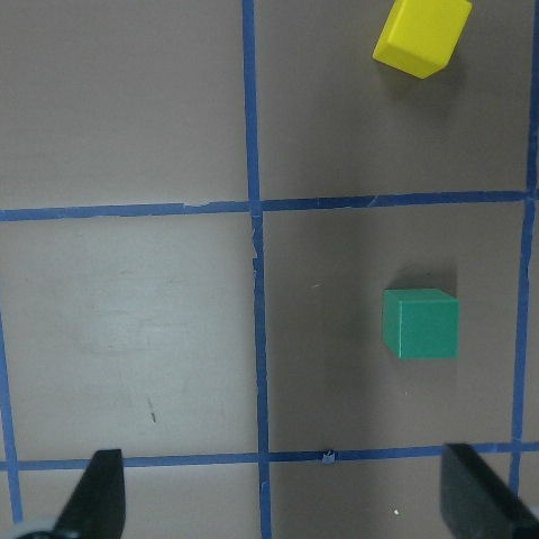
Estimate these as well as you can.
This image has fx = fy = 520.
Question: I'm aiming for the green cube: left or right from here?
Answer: right

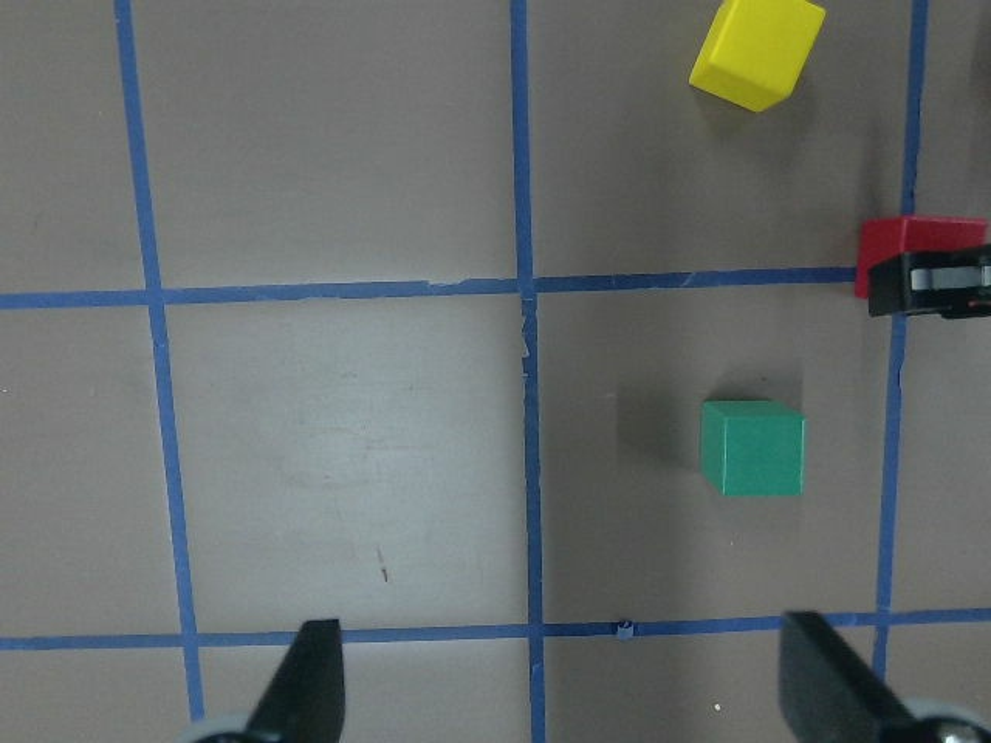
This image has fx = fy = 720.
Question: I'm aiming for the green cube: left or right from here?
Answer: right

